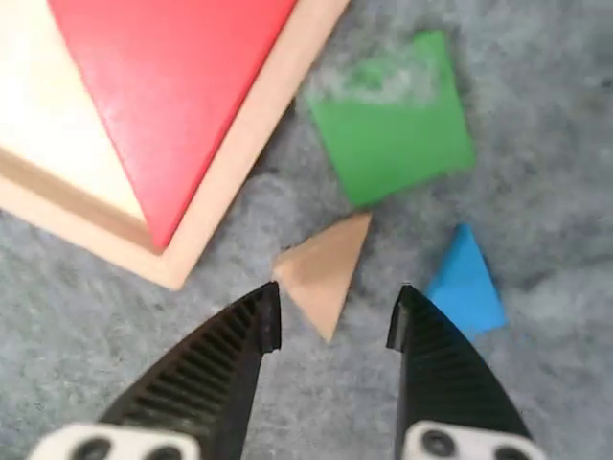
Please determine how far apart the square wooden tray at (230,159) and the large red triangle at (172,77) are. Reply in plain English.

That's roughly 2.4 cm.

How far is the small light blue triangle at (465,284) from me, looking through this camera? Reply in plain English.

13.3 cm or so.

Seen from the camera, which is farther off, the spot at pixel (370,369) or the large red triangle at (172,77)? Reply in plain English.

The spot at pixel (370,369) is the farther one.

What is the distance between the camera and the square wooden tray at (230,159)? Reply in plain English.

Approximately 11.7 cm.

Tell me how far into the scene the small tan wooden triangle at (322,272) sits, measured from the camera. Reply in plain English.

12.9 cm.

Compared to the spot at pixel (37,101), how much farther from the lens is the spot at pixel (182,324)? Reply in plain English.

Depth difference is 3.6 cm.

Looking at this photo, what's the depth of the spot at pixel (219,350)? Reply in plain English.

The depth is 9.8 cm.

